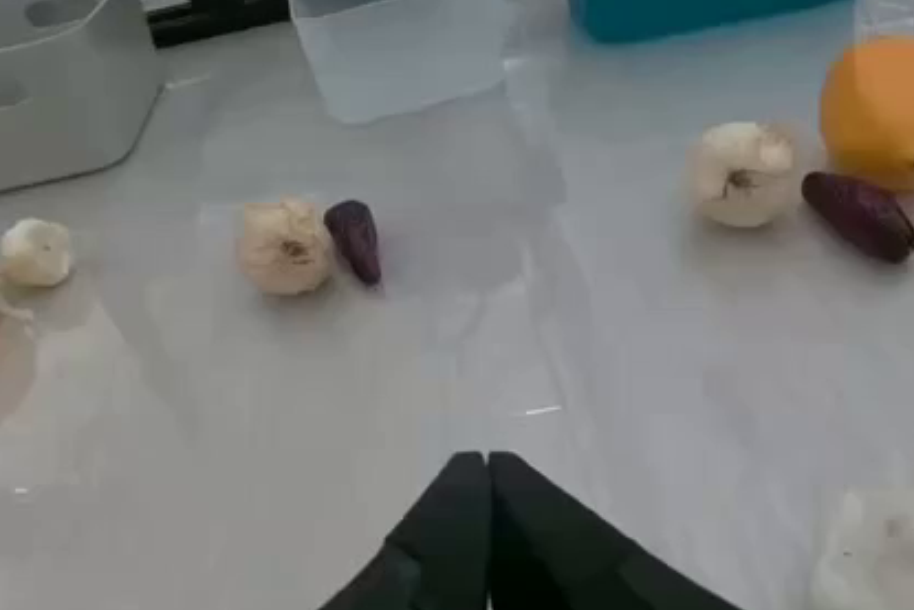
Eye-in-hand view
the small eggplant located at <857, 208> aperture needed: 2.2 centimetres
breadth of the garlic bulb located at <745, 153>: 3.9 centimetres
the small eggplant located at <857, 208> observed depth: 26.5 centimetres
